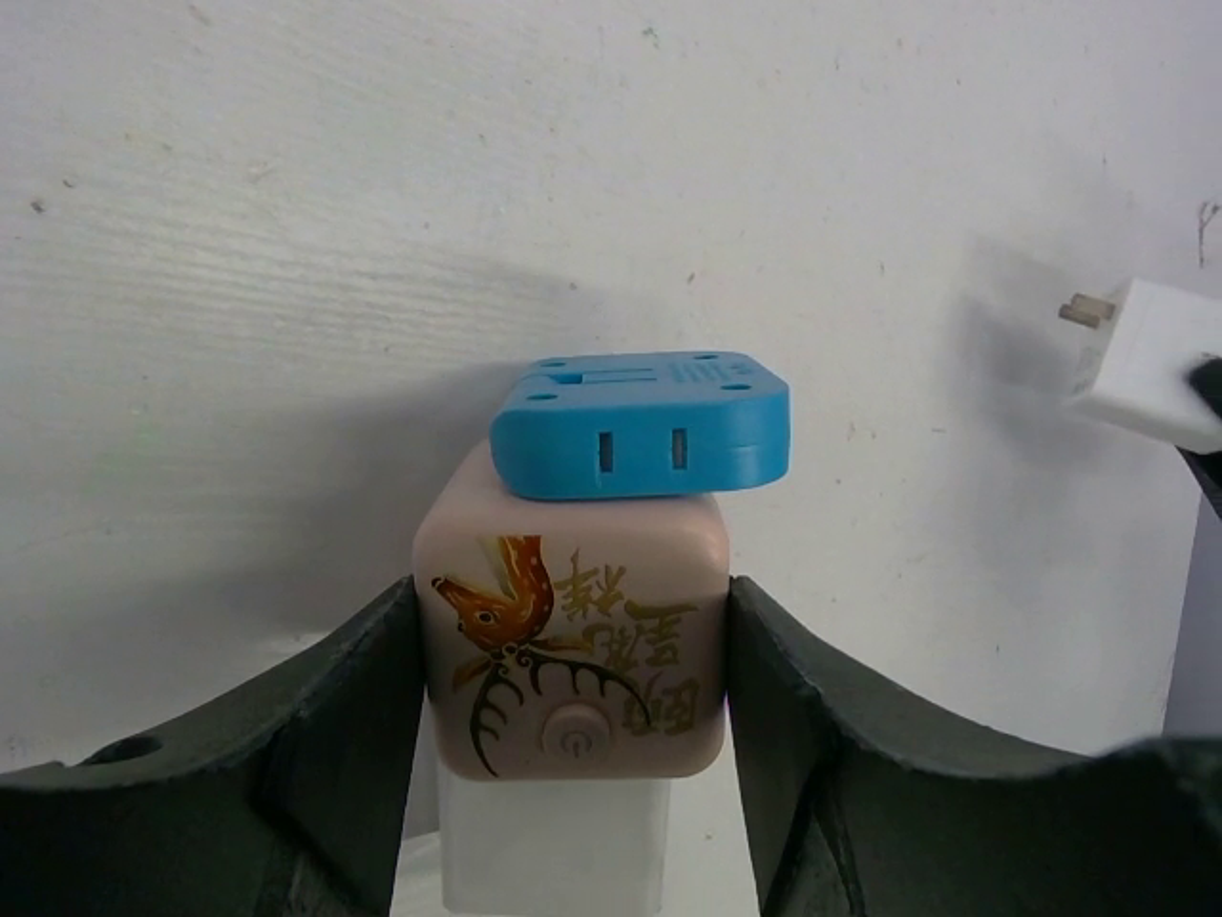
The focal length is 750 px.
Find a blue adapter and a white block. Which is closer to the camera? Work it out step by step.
Blue adapter: at (640, 426), depth ~ 12.7 cm
White block: at (556, 841), depth ~ 16.3 cm
Depths: 12.7 < 16.3
Closer: blue adapter
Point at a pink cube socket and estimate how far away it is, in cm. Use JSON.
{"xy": [575, 640], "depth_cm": 12.9}
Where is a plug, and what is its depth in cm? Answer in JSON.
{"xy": [1146, 365], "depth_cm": 28.3}
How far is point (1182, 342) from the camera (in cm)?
28.1
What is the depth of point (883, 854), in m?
0.061
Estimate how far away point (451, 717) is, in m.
0.132
